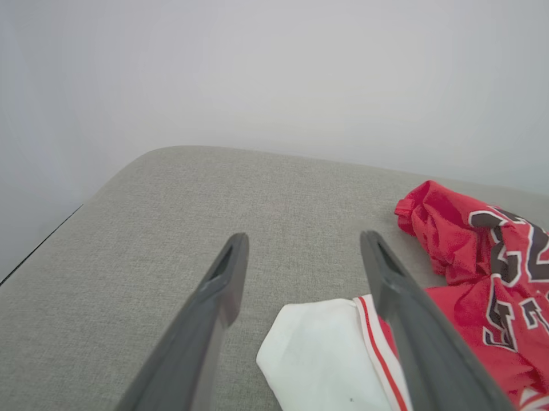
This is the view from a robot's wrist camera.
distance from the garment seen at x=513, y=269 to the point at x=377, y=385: 0.137 m
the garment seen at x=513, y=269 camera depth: 0.195 m
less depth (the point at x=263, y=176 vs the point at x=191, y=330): the point at x=191, y=330
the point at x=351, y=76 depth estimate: 0.504 m
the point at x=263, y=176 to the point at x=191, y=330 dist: 0.339 m
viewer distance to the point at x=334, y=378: 0.193 m
